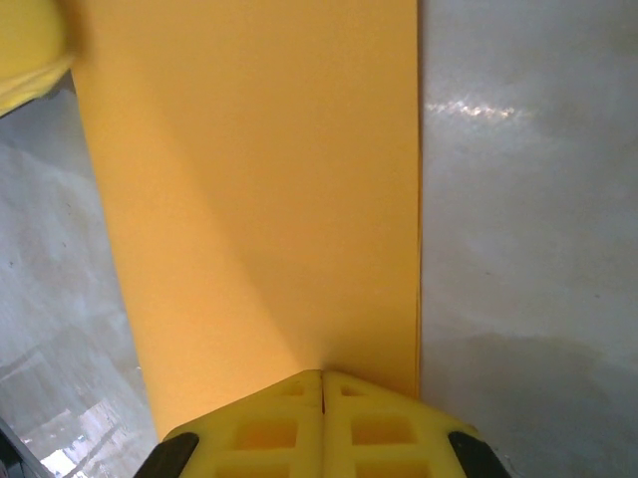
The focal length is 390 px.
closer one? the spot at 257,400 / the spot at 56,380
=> spot at 257,400
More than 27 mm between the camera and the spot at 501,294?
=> yes
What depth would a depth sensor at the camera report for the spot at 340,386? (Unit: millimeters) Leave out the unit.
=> 81
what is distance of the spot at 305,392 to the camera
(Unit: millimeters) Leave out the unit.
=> 78
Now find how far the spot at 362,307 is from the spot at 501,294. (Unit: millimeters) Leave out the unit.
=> 27
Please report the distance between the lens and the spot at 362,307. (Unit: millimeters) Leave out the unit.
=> 79
